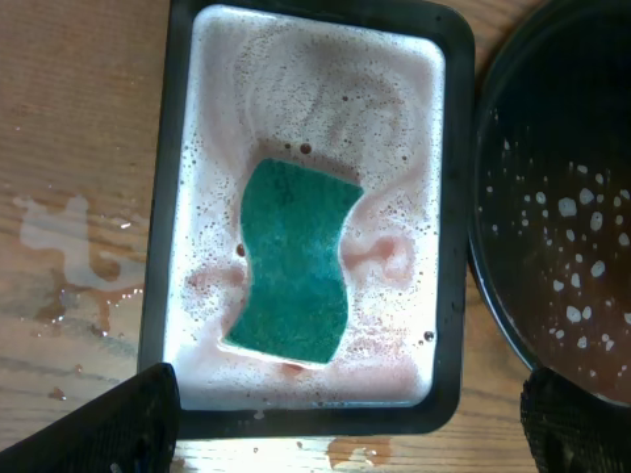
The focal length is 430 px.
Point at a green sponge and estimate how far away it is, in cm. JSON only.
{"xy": [297, 204], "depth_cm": 26.7}
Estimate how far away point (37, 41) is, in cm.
25.9
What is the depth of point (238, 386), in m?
0.268
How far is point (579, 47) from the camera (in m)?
0.333
